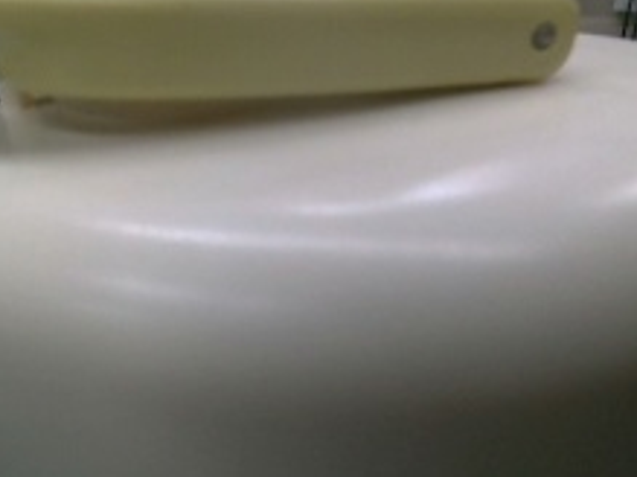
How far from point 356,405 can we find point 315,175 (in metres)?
0.019

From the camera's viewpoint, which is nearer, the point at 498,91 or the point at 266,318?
the point at 266,318

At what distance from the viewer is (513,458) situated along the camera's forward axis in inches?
1.82

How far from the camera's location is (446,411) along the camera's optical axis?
0.145 ft

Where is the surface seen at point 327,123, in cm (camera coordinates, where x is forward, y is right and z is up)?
(6.1, 0.1, 1.1)

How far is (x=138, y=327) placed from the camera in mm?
45

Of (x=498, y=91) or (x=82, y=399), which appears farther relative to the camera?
(x=498, y=91)

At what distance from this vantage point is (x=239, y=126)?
6.1 cm

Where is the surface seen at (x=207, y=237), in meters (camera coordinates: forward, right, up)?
(0.048, -0.008, 0.000)

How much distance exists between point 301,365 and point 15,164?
0.109 feet

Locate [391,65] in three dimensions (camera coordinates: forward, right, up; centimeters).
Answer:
(6.2, 0.7, 1.6)

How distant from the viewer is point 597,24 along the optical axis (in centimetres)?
121.4

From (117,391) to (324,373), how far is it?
0.051 ft

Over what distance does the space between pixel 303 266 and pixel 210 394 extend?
11 mm

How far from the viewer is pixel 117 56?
5.6cm

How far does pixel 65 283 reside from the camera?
4.7 centimetres

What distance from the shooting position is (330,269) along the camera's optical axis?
0.150 ft

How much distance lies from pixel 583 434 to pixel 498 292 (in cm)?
1.3

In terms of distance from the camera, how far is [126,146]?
5.8cm

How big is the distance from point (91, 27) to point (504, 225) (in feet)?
0.124
